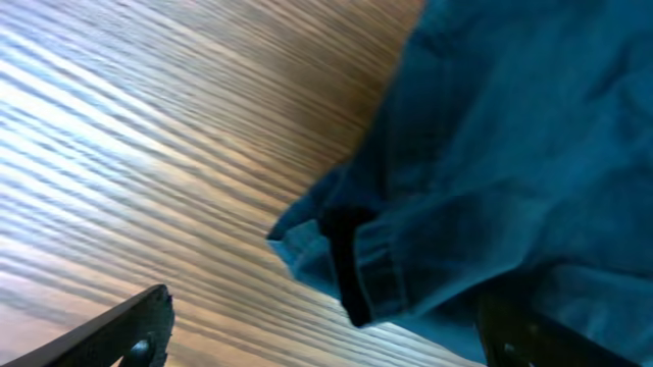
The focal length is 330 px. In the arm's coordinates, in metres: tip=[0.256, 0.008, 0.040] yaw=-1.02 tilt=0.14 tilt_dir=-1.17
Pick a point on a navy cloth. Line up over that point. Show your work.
Navy cloth: pixel (488, 197)
Where the gripper would land: (308, 207)
Error right in the image ~ 0.085 m
Error up in the image ~ -0.002 m
Image right, in the arm's axes = (cos(yaw), sin(yaw)) = (cos(-1.02), sin(-1.02)) = (0.523, -0.852)
Image up, in the arm's axes = (-sin(yaw), cos(yaw)) = (0.852, 0.523)
Move = error right * image right + error up * image up = 0.085 * (0.523, -0.852) + (-0.002) * (0.852, 0.523) = (0.043, -0.073) m
Goal = tip + move = (0.256, 0.008) + (0.043, -0.073) = (0.299, -0.065) m
Distance to move = sqrt(0.043**2 + (-0.073)**2) = 0.085 m
Lined up already (within 0.02 m)? 0.085 >= 0.02, so no
